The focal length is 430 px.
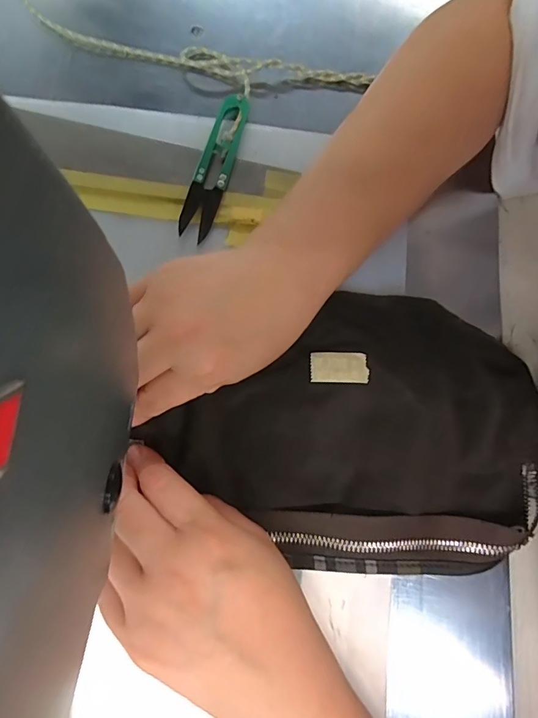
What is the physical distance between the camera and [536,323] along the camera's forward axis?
11.68 inches

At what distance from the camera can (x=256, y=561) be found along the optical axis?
19.2 cm

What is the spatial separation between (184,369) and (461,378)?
16.3 cm

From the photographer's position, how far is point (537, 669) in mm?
253

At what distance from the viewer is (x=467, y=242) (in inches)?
13.92

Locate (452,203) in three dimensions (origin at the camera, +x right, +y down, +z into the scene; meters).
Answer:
(0.139, -0.118, 0.328)

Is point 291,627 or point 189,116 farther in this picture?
point 189,116

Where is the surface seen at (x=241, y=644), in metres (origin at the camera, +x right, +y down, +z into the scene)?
(-0.012, 0.119, 0.179)

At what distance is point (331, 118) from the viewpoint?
307mm

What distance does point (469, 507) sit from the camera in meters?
0.254

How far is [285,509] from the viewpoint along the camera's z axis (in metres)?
0.243

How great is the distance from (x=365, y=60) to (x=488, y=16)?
106mm

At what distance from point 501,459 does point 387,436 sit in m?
0.066

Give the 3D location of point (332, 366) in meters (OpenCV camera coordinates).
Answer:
(0.038, 0.005, 0.261)

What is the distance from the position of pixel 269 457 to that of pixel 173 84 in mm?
265

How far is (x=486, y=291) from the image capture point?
38.0cm

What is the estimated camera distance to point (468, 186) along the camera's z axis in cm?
32.5

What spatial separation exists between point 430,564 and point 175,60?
37.1cm

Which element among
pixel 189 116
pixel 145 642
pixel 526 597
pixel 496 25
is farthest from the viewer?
pixel 189 116

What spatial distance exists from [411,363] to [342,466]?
75mm

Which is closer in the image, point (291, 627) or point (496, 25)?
point (291, 627)

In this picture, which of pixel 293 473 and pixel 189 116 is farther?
pixel 189 116

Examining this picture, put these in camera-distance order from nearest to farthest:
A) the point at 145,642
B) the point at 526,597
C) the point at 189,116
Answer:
the point at 145,642
the point at 526,597
the point at 189,116
